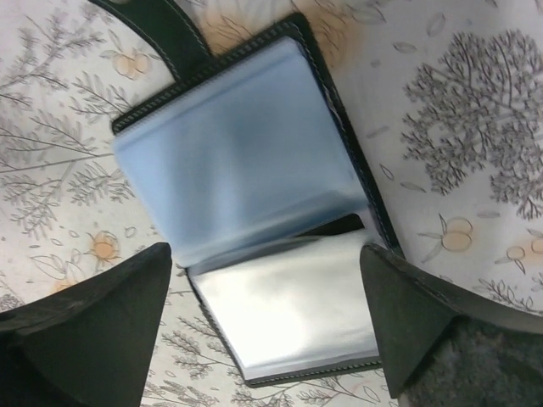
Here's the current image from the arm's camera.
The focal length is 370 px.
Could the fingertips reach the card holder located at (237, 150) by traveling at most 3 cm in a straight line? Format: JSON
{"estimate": false}
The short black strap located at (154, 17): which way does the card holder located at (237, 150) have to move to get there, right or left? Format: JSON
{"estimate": "left"}
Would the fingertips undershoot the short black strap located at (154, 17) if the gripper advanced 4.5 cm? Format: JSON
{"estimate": true}
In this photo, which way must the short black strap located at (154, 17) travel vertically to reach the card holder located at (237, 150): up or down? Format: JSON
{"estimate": "down"}
